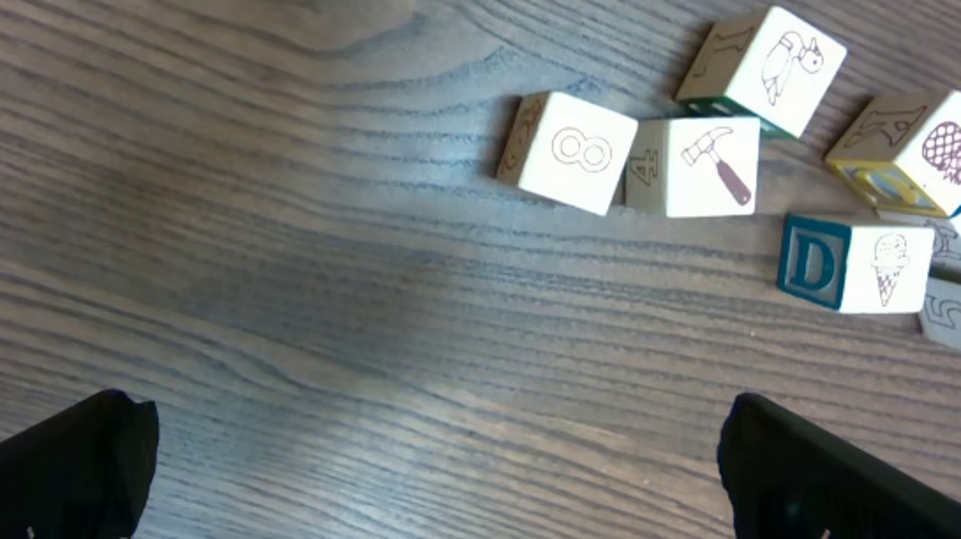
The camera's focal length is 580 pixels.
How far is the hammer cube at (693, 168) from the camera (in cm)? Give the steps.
Physical span: about 2.9 cm
Opposite edges: (693, 118), (693, 215)
Apparent span = 215 - 118 = 97 px
Distance from the camera = focal length * physical span / apparent span = 580 * 2.9 / 97 = 17.3 cm
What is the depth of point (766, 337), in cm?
21.9
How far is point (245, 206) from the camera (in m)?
0.189
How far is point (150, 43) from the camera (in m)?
0.179
